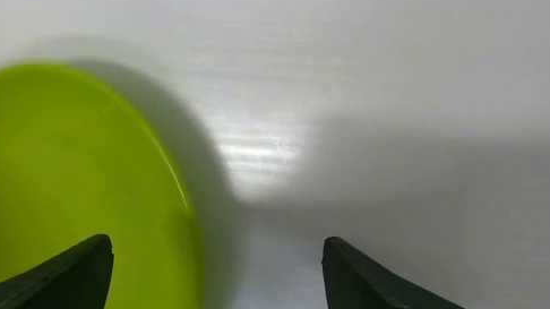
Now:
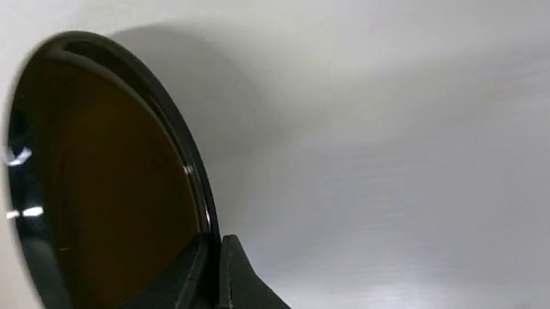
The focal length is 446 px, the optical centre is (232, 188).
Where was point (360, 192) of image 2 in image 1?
out of view
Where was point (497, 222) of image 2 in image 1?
out of view
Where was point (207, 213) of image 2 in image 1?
moved
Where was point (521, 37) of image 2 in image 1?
out of view
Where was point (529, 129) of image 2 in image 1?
out of view
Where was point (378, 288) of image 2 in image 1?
out of view
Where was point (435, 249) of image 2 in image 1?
out of view
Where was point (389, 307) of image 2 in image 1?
out of view
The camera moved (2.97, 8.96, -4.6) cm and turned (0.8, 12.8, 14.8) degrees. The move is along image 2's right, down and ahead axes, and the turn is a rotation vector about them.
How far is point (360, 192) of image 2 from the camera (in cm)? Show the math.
Match in image 1: out of view, so can't triangulate
Depth by eye ≈ 20.5 cm
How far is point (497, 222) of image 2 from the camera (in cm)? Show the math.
Match in image 1: out of view, so can't triangulate
Depth by eye ≈ 19.9 cm
